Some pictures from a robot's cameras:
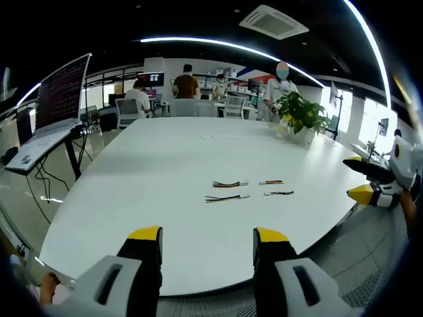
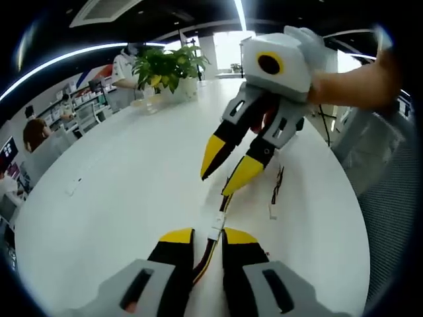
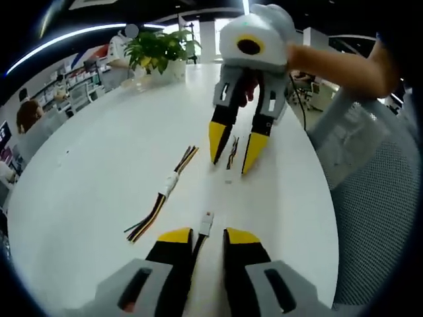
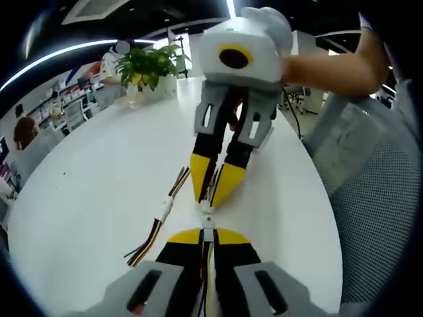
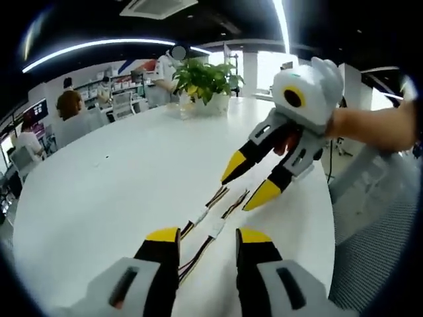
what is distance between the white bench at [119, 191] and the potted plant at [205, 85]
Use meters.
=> Approx. 0.60 metres.
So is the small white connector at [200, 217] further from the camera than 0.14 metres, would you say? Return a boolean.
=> True
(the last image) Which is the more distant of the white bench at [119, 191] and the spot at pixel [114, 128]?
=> The spot at pixel [114, 128].
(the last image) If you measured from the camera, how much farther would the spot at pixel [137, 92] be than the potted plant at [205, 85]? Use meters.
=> Approx. 3.19 metres.
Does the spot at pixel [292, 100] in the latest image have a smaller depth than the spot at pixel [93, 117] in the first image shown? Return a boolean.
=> True
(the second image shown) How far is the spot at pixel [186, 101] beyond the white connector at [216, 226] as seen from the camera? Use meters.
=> Approx. 0.49 metres.
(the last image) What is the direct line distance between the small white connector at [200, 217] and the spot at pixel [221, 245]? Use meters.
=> Approx. 0.05 metres.
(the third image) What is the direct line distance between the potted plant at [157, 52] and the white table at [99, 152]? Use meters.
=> Approx. 0.53 metres.
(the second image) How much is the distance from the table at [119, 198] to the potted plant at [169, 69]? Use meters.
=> Approx. 0.56 metres.
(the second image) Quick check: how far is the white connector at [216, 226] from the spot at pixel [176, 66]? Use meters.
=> Approx. 0.64 metres.
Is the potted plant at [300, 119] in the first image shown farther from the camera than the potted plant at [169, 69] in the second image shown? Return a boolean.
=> True
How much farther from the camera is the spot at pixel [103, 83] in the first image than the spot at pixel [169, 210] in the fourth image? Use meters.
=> 3.71 metres.
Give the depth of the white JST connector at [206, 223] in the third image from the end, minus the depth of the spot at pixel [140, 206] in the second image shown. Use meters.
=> -0.04 metres.
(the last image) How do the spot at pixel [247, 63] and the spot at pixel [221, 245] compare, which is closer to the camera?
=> The spot at pixel [221, 245].
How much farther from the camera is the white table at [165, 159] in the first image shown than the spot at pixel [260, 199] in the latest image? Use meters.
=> 0.29 metres.
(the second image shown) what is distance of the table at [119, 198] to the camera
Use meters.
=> Approx. 0.19 metres.
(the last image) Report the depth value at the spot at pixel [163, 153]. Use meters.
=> Approx. 0.37 metres.
